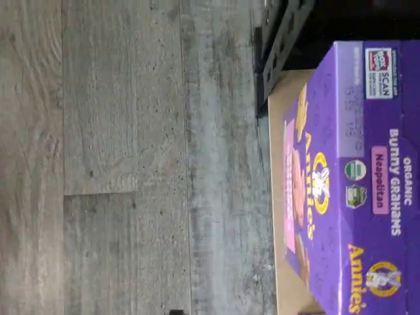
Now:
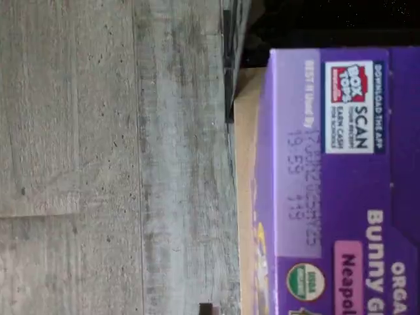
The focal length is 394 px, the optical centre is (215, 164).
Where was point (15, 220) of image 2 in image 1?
[84, 197]
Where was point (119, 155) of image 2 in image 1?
[169, 144]
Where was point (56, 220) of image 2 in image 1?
[119, 197]
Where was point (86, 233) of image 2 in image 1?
[143, 207]
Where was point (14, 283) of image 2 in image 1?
[83, 249]
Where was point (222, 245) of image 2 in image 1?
[254, 218]
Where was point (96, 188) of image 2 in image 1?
[151, 171]
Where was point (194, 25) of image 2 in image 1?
[230, 39]
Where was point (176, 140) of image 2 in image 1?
[216, 132]
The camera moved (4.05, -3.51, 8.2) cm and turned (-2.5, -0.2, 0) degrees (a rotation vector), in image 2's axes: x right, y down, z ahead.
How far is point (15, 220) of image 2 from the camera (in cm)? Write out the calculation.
Same point in image 1: (84, 197)
Lens distortion: small
Without the rotation = (84, 197) rotated by (2.5, 0.2, 0) degrees = (86, 180)
Parallax in x = 86 − 15 = 71 px
Pixels from centre = 86 − 215 = -129 px
Depth = (focal length × move right − pixels from centre × move ahead) / parallax = (394 × 4.05 − (-129) × 8.2) / 71 = (1595.7 − (-1057.8)) / 71 = 2653.5 / 71 = 37.4 cm
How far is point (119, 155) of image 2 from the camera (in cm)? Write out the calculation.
Same point in image 1: (169, 144)
Lens distortion: small
Without the rotation = (169, 144) rotated by (2.5, 0.2, 0) degrees = (170, 127)
Parallax in x = 170 − 119 = 51 px
Pixels from centre = 170 − 215 = -45 px
Depth = (focal length × move right − pixels from centre × move ahead) / parallax = (394 × 4.05 − (-45) × 8.2) / 51 = (1595.7 − (-369)) / 51 = 1964.7 / 51 = 38.5 cm
